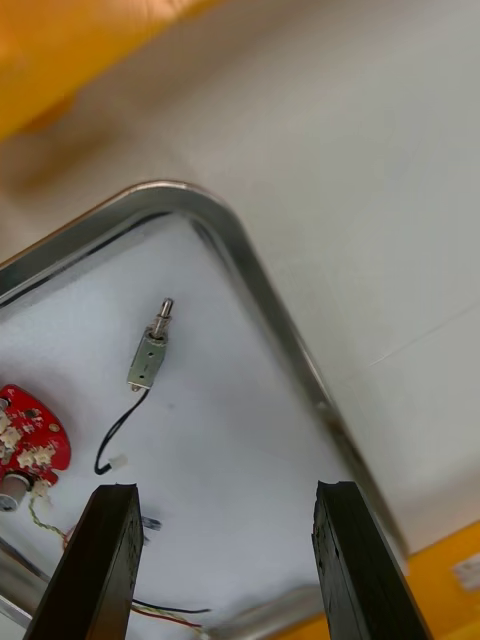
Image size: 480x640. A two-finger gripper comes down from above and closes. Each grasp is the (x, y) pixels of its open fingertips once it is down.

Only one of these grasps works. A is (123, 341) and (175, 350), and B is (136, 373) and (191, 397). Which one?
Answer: A

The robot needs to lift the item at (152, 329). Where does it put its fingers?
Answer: [[119, 334], [180, 357]]

